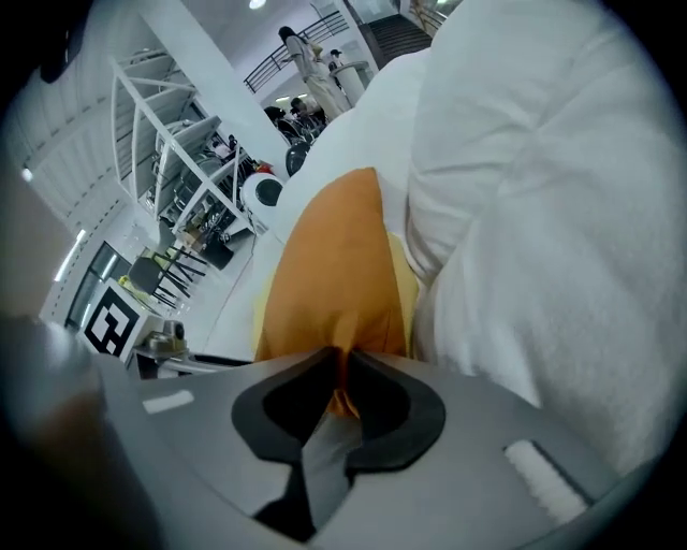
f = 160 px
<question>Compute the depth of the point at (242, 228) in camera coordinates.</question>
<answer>1227 mm</answer>
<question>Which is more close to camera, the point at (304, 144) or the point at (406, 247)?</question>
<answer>the point at (406, 247)</answer>
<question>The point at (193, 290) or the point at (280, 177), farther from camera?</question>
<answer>the point at (193, 290)</answer>
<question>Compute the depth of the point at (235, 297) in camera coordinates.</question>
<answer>924 mm</answer>
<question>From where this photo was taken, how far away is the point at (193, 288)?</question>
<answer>1641 mm</answer>
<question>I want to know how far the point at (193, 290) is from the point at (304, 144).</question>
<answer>2052 mm</answer>
